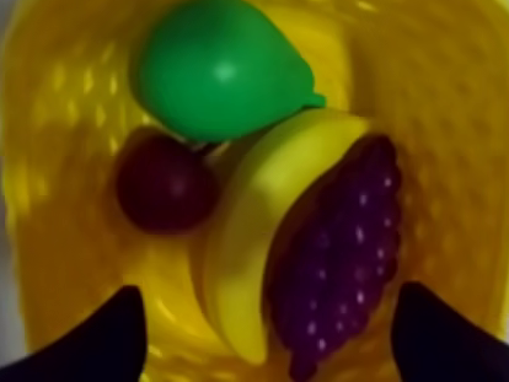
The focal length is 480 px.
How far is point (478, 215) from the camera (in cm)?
18.1
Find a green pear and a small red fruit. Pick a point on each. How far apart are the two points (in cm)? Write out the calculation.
Green pear: pixel (215, 68), depth: about 19.5 cm
Small red fruit: pixel (165, 183), depth: about 21.7 cm
Difference in the image plane: about 5.5 cm
Depth difference = 21.7 - 19.5 = 2.2 cm
Distance = sqrt(difference in the image plane^2 + depth difference^2) = sqrt(5.5^2 + 2.2^2) = 5.9 cm
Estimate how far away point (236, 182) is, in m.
0.225
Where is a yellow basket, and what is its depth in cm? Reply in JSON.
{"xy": [470, 36], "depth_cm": 16.9}
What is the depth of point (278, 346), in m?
0.235
